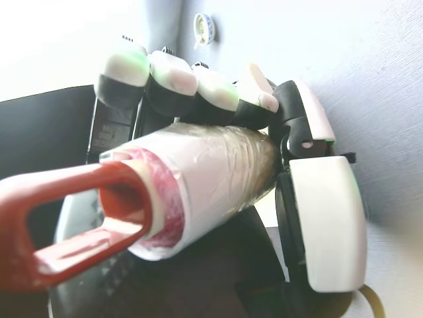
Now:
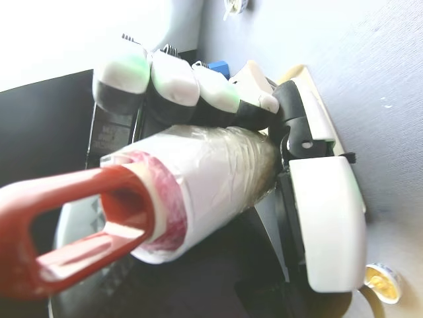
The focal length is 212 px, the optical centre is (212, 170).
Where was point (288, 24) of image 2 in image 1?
[246, 57]
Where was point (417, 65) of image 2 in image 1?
[336, 95]
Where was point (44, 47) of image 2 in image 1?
[30, 67]
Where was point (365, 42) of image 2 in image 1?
[300, 76]
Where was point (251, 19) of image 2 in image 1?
[218, 49]
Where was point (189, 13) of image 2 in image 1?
[166, 39]
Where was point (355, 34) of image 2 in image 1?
[293, 69]
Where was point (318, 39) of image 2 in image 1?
[269, 70]
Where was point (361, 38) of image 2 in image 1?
[298, 72]
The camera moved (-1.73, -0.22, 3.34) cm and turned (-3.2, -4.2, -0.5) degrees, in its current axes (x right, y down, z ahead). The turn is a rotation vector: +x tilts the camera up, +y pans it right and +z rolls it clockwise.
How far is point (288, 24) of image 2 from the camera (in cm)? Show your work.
Same point in image 1: (246, 57)
Lens distortion: too large to triangulate
Estimated depth ≈ 21.2 cm
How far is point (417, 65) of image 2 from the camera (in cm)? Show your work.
Same point in image 1: (336, 95)
Lens distortion: too large to triangulate
Estimated depth ≈ 12.9 cm
